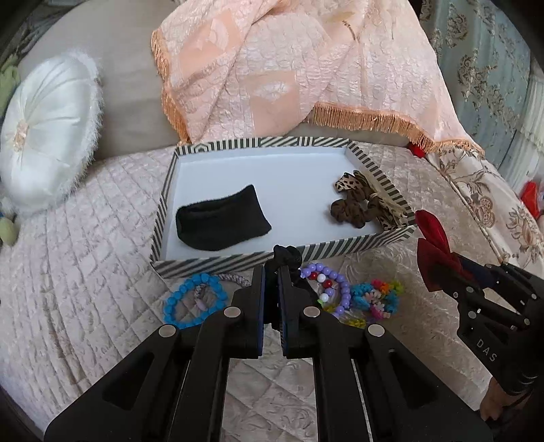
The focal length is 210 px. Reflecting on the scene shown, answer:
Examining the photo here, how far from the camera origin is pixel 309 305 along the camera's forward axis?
0.084 m

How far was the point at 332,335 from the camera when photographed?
0.063 metres

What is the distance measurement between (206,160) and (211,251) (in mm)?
190

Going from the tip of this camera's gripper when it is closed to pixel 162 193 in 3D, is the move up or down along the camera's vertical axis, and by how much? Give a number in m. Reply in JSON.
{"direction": "up", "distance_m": 0.072}

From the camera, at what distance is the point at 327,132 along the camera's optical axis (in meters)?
0.439

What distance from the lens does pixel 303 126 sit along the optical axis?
1.378 ft

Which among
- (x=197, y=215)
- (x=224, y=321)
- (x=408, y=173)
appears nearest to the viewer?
(x=224, y=321)

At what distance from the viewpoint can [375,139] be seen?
48.2 centimetres

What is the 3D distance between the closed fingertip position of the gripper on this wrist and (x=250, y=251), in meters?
0.108

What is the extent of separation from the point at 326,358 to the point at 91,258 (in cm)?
30.7

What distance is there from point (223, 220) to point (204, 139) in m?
0.274

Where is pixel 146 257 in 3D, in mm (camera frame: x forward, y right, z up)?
(222, -149, -42)

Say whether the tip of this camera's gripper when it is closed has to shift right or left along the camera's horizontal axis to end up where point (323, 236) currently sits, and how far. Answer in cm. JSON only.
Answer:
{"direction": "right", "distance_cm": 6.9}

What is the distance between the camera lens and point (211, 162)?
13.64 inches

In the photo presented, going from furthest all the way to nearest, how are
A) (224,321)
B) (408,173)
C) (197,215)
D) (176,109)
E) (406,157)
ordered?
(406,157) → (408,173) → (176,109) → (197,215) → (224,321)

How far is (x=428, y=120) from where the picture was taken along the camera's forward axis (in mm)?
431

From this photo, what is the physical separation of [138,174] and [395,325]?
462 mm

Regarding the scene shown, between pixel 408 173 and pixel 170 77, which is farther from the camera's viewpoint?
pixel 408 173

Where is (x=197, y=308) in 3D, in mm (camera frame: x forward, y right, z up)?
(188, -71, -85)

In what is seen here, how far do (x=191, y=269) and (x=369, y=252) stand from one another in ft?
0.688

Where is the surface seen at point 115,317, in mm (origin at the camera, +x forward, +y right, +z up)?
(165, -168, -102)

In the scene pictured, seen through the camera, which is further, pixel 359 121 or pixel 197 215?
pixel 359 121

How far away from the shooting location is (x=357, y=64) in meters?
0.327

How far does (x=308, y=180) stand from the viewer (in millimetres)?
328

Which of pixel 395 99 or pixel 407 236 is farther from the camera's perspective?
pixel 395 99

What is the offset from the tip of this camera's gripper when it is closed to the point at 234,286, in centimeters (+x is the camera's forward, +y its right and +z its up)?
(7.6, -3.6, -3.1)

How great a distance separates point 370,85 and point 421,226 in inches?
14.88
